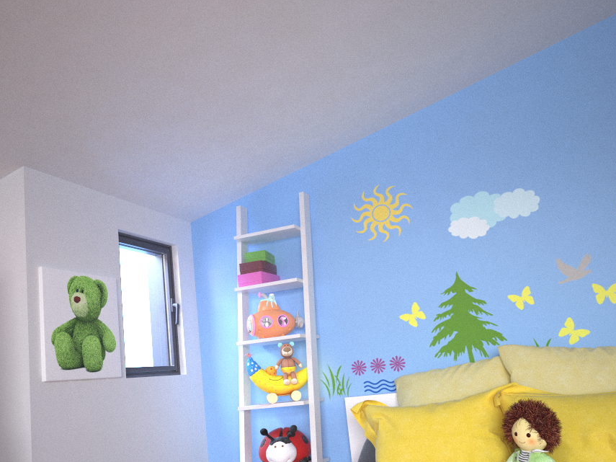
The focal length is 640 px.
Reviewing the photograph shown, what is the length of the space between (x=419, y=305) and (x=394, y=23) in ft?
4.26

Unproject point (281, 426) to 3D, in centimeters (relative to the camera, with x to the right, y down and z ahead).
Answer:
(-14, 99, 319)

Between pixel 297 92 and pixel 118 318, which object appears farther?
pixel 118 318

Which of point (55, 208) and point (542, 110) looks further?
point (542, 110)

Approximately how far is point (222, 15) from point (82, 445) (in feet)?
5.62

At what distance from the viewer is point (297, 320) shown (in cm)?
313

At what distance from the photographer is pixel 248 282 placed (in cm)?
315

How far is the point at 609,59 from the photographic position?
292 centimetres

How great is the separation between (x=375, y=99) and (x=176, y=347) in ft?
5.25

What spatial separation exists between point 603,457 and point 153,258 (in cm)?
225

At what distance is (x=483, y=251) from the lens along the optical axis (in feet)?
9.75

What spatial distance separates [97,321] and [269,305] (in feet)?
2.69

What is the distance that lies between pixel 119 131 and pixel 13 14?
753 mm

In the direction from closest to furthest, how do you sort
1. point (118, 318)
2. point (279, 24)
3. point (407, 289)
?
point (279, 24) < point (118, 318) < point (407, 289)

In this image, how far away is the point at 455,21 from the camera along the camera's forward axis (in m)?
2.56

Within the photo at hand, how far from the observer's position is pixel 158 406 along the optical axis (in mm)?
2998

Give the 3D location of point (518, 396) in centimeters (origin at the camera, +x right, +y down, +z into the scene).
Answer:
(76, 59, 228)

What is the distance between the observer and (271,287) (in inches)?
124

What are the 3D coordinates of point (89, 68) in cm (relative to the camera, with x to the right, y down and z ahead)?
(-71, -53, 209)

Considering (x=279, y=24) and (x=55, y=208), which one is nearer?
(x=279, y=24)

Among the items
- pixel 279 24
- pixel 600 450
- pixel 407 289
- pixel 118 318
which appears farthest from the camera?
pixel 407 289

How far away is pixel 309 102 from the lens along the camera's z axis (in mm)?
2774

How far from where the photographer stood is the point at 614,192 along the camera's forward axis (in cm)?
281
